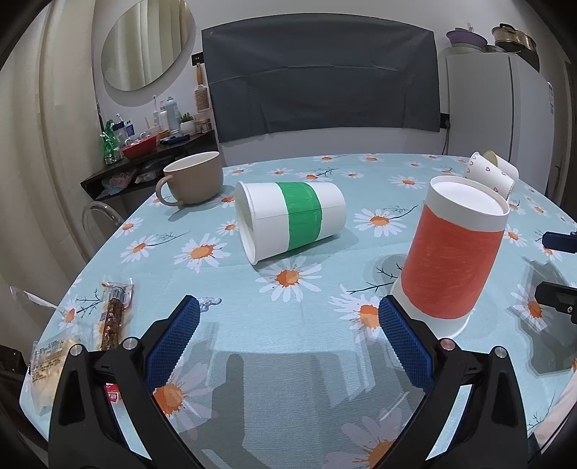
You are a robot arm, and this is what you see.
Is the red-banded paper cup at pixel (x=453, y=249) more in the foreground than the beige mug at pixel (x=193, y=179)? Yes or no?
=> Yes.
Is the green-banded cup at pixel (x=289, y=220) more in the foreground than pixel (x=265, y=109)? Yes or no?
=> Yes.
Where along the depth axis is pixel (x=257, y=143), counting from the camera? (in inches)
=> 38.7 in.
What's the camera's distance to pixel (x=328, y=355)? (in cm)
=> 12.3 cm.
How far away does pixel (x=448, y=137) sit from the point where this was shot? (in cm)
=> 92.7 cm.
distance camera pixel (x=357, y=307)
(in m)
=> 0.152 m.
